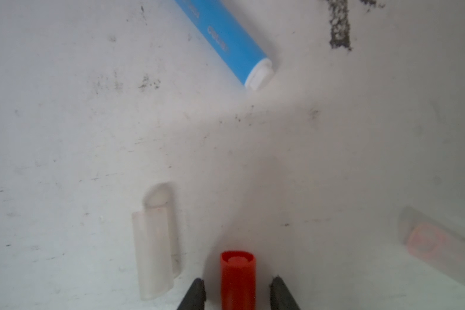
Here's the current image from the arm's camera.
1. After a left-right flip of the picture, where would the red cap located at [237, 300] sit relative to the pink-tinted cap located at [446, 248]: left or right?
[a] right
[b] left
[a] right
2. To crop the pink-tinted cap located at [446, 248] out of the photo while keeping the red cap located at [237, 300], which edge should you trim from: bottom or top?
[a] bottom
[b] top
[b] top
3. Scanning sideways across the image, starting from which edge, left or right, would the pink-tinted cap located at [446, 248] turn up sooner?
[a] right
[b] left
[a] right
4. Scanning the photo from top to bottom, do you reach the pink-tinted cap located at [446, 248] before the red cap located at [237, 300]?
[a] no
[b] yes
[b] yes
